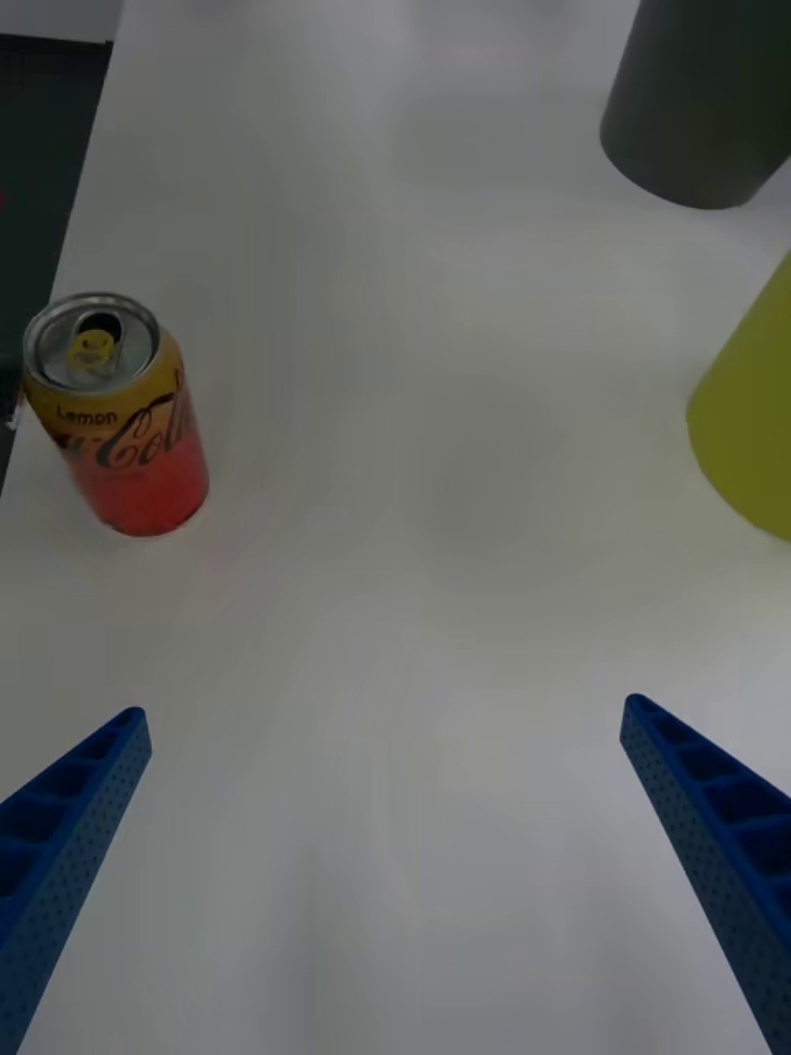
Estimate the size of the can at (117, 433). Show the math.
Physical size ≈ 12.3 cm
Endpoints: (85, 293), (140, 534)
Size in the image = sqrt((140 - 85)^2 + (534 - 293)^2) = 247 px
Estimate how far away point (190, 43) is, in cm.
56.8
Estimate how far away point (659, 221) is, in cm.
54.8
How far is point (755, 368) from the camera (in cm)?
37.0
